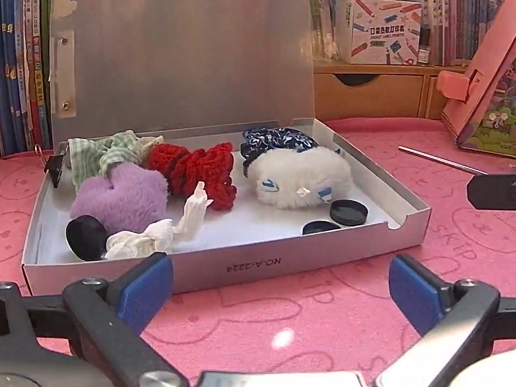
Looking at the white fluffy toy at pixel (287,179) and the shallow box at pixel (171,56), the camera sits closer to the white fluffy toy.
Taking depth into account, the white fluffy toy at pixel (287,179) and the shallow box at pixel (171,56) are 8.6 in apart.
